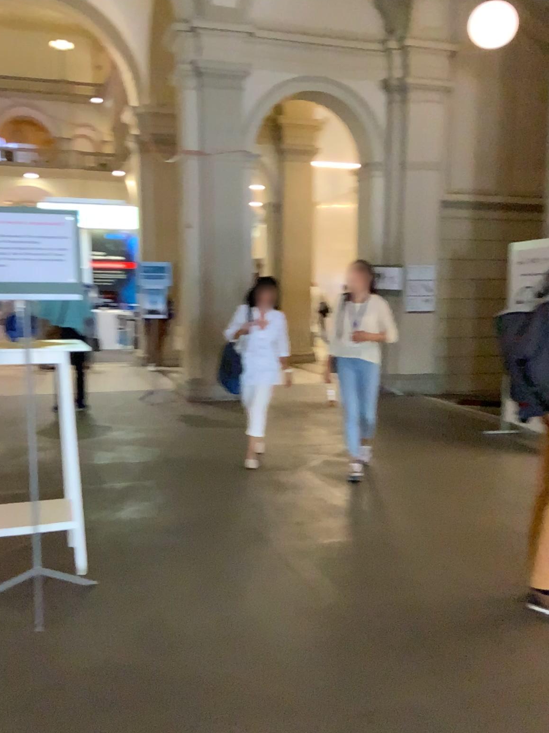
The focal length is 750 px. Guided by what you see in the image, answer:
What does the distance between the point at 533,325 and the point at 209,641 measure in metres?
1.90

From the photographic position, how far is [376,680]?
2.78 meters

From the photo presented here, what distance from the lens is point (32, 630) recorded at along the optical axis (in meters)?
3.20

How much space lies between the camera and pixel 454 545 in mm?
4236

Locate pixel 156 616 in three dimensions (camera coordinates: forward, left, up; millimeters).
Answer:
(3341, 528, -1120)

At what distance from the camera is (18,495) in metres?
4.51

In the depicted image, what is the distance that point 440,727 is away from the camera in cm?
248

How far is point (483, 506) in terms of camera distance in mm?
4941

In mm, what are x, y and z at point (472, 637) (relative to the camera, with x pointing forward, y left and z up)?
(3130, -838, -1147)

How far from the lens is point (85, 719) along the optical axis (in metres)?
2.53

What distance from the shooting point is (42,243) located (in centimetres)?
336

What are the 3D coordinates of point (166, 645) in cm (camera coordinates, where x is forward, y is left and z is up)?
(307, 44, -115)

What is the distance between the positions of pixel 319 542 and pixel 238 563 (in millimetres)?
564

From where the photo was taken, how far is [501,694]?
2.68 meters
